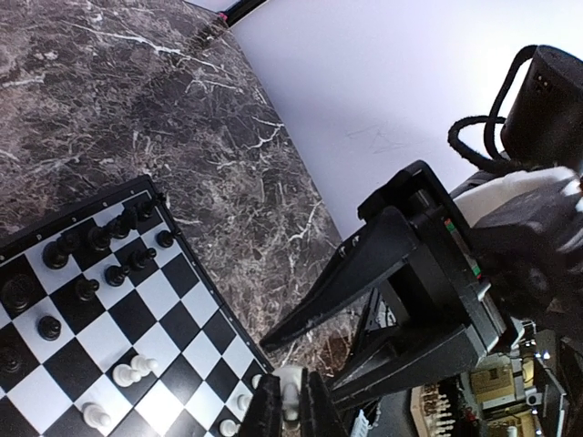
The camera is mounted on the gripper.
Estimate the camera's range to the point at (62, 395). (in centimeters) Approximately 13.7 cm.
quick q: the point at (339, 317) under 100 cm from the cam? yep
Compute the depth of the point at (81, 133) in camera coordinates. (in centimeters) Close to 23.4 cm.
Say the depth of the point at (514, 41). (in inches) It's 17.7 in away.
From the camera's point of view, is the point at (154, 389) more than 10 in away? nope
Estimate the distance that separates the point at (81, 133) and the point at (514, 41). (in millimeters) It's about 752 mm.
